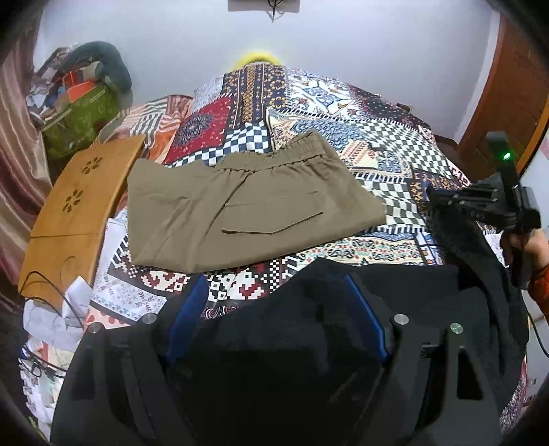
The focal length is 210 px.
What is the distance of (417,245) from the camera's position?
8.98 inches

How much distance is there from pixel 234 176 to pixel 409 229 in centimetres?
25.5

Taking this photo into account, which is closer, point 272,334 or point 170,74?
point 272,334

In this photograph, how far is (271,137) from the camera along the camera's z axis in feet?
1.167

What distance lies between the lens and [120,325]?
6.51 inches

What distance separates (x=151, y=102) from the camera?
0.654m

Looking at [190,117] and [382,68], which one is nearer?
[190,117]

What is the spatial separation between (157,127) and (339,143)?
2.028 feet

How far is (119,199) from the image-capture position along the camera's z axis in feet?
1.254

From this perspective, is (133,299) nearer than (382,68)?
Yes

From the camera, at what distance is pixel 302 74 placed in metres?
0.525

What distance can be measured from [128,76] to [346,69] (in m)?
1.437

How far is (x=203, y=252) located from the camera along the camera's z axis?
22.4cm

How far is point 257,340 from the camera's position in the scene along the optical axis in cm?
14.0

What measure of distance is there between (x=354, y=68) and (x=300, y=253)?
58.05 inches

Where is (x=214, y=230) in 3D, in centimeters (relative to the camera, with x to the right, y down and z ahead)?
(-7.2, 1.0, 24.0)

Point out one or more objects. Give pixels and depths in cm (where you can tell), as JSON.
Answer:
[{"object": "patchwork bedspread", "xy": [388, 143], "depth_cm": 34.9}, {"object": "wooden lap tray", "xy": [79, 212]}]

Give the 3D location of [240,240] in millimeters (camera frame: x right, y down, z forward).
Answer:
(-39, 21, 229)
